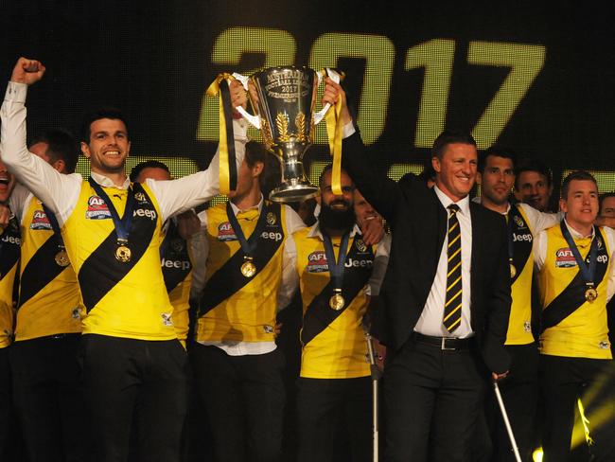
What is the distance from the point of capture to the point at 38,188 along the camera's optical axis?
8.07 m

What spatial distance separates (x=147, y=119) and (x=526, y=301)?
2.36 metres

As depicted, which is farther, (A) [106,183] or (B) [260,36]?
(B) [260,36]

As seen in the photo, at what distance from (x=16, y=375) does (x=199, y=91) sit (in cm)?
265

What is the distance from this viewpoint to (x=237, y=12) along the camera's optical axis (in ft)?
38.5

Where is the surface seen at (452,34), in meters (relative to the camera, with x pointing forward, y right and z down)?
(12.19, 0.85, -1.15)

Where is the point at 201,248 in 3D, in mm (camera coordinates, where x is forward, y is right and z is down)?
(10273, -525, 86)

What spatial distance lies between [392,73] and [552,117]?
41.0 inches

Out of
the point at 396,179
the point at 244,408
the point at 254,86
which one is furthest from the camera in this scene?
the point at 396,179

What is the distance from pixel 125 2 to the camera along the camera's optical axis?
37.6 feet

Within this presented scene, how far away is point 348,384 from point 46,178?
2.49 meters

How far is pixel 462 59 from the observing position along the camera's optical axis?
12180mm

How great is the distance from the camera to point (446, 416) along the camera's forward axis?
8727mm

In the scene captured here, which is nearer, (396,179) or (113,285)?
(113,285)

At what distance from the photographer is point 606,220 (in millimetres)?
12164

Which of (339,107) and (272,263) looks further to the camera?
(272,263)

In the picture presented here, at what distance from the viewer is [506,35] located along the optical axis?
12297 millimetres

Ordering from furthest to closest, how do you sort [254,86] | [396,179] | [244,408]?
[396,179] > [244,408] > [254,86]

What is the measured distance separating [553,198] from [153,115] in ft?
8.31

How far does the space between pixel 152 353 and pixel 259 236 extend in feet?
7.50

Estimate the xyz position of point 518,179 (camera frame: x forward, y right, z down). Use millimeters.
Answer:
(11812, 1194, -293)

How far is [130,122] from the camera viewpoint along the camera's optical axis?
37.7 ft

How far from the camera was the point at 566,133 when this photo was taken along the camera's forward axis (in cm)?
1240
